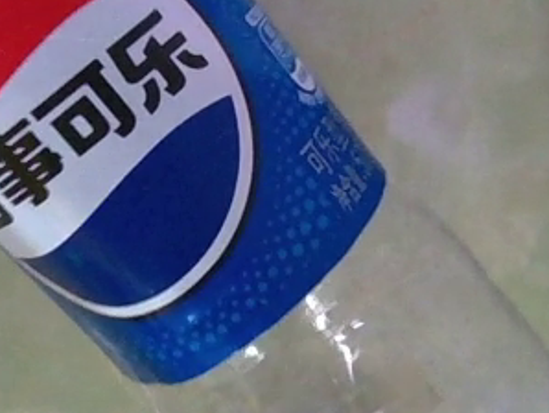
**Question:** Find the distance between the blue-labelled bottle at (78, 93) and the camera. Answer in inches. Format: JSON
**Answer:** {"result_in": 3.4}

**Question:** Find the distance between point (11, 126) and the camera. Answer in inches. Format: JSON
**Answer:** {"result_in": 3.4}

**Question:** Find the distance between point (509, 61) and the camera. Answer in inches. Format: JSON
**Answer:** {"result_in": 7.5}

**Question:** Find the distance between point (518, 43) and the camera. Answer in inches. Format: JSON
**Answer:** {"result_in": 7.5}

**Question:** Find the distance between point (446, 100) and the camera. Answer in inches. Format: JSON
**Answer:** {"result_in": 7.2}

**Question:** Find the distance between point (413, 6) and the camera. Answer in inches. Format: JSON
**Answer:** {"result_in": 7.0}

